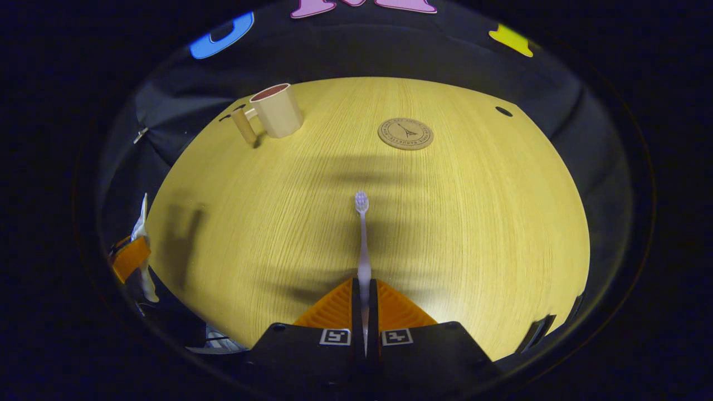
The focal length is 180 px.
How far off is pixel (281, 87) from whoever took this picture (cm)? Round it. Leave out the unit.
24
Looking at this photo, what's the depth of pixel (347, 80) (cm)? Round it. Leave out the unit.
42
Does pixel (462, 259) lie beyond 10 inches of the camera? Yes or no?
no
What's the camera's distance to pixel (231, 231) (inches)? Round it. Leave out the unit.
8
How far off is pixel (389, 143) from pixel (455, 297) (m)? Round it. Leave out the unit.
0.25
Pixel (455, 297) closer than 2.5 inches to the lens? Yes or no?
no
